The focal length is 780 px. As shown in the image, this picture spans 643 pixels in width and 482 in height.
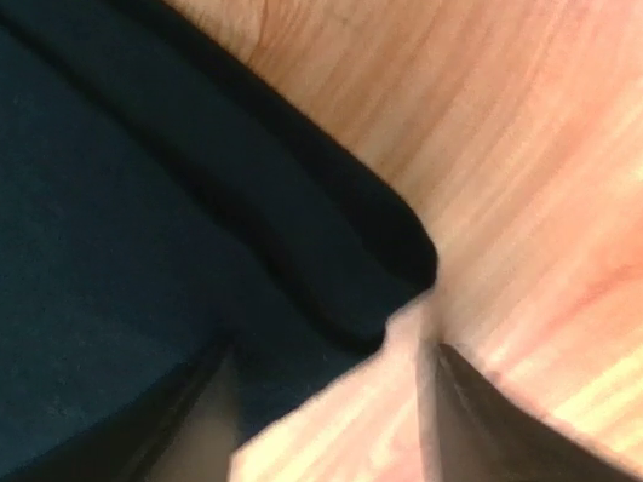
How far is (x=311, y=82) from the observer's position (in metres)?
0.121

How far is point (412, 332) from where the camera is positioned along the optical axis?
14.8cm

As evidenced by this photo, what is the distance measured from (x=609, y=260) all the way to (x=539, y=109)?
0.033 metres

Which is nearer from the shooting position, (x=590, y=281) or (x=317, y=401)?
(x=590, y=281)

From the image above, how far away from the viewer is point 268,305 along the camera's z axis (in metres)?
0.140

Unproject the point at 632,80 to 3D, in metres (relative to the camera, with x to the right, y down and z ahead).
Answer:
(0.047, -0.024, 0.118)

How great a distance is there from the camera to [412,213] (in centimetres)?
13.3

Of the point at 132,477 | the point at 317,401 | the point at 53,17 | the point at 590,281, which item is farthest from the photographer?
the point at 317,401

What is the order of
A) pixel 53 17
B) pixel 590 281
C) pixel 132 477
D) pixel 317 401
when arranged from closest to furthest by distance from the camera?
pixel 132 477 < pixel 53 17 < pixel 590 281 < pixel 317 401

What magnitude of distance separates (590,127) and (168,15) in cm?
6.7

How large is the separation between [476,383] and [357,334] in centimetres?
3.2

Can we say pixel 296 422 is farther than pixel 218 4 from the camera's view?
Yes

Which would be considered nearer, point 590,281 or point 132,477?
point 132,477

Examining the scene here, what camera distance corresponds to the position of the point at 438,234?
0.135 m

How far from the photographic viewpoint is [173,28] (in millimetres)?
115

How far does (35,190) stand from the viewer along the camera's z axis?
0.129m

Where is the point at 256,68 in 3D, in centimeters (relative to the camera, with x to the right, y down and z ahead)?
(-1.0, -2.6, 12.0)

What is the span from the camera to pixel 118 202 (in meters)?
0.129

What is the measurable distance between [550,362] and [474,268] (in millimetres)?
28

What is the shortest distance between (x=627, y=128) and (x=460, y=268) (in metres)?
0.037

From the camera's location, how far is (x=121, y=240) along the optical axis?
13.3 cm

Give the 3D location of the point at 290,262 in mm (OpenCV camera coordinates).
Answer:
(-5, 4, 134)
